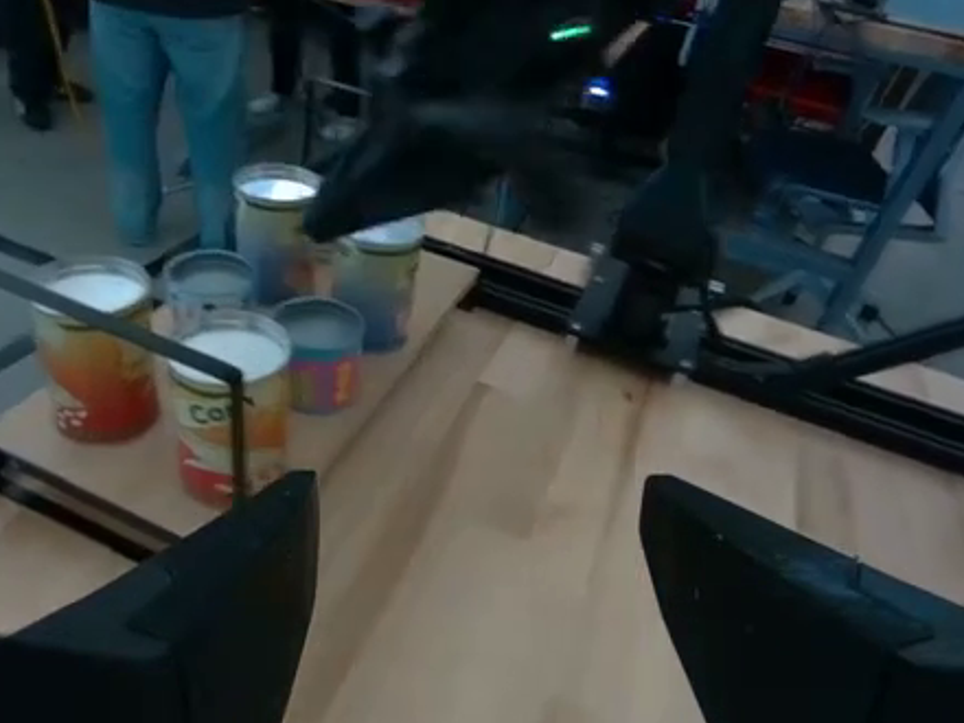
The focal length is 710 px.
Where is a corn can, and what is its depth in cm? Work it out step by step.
Position in the image: (373, 272)
Opposite edges: (334, 276), (414, 289)
Span in the image = sqrt((414 - 334)**2 + (289 - 276)**2) = 81 px
Real span ~ 6.1 cm
Depth = focal length * real span / span in the image = 710 * 6.1 / 81 = 53.5 cm
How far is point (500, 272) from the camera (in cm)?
77.4
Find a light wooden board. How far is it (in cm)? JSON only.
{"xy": [125, 472], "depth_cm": 43.9}
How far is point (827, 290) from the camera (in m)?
2.446
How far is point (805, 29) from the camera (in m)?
1.927
